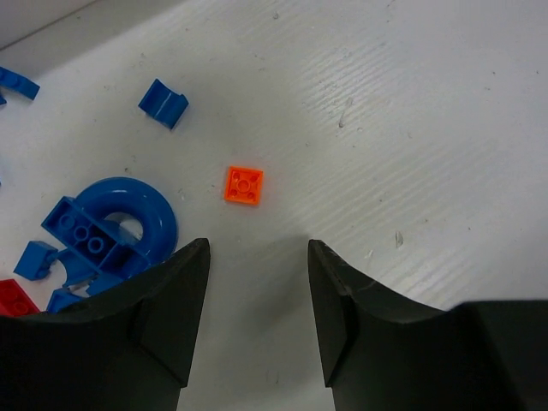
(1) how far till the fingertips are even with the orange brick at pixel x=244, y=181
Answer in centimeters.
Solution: about 2.7 centimeters
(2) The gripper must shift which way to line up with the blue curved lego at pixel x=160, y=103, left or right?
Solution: left
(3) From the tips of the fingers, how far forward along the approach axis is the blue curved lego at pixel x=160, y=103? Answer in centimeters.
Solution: about 5.6 centimeters
